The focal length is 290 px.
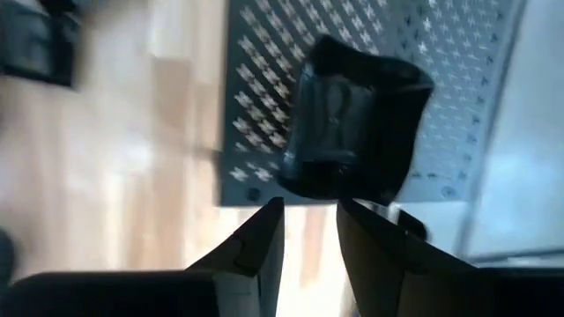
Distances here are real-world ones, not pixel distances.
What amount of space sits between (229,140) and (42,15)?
8.04 inches

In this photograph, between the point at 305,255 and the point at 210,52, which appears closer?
the point at 210,52

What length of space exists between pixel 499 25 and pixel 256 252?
10.26 inches

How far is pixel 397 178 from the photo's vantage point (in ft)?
0.594

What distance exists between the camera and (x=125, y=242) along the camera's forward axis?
0.308 metres

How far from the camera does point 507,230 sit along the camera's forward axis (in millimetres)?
510

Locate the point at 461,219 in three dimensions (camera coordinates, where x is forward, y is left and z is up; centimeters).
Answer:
(46.5, -28.5, -9.8)

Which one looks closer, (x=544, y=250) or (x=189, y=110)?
(x=189, y=110)

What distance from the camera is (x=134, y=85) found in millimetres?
274

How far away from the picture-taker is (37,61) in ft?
0.778

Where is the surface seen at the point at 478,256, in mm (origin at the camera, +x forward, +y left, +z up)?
(505, -342, -173)

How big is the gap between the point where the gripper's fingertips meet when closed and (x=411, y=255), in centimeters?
5.0

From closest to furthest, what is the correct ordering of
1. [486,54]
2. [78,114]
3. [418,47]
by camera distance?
[418,47]
[486,54]
[78,114]

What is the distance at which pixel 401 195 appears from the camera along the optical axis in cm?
22.8

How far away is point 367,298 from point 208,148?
10.29 inches

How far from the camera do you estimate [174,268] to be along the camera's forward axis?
33.1 centimetres

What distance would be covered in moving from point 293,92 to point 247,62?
34mm

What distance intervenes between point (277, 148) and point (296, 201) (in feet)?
0.140

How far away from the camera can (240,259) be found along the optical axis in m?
0.061

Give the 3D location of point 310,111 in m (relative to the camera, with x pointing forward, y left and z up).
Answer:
(0.170, -0.014, 0.029)

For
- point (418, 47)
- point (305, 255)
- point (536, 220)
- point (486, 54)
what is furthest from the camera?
point (536, 220)

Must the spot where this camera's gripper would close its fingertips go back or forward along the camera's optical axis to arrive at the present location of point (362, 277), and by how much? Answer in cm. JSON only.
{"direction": "back", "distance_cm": 2.9}

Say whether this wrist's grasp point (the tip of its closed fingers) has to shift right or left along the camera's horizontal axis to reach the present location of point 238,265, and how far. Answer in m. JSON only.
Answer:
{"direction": "left", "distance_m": 0.021}

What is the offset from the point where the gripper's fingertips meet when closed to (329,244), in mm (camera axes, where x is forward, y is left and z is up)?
(285, -47, -98)

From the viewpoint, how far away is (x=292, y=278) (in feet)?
1.274

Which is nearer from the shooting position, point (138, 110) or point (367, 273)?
point (367, 273)

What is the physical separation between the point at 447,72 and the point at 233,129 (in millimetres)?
164
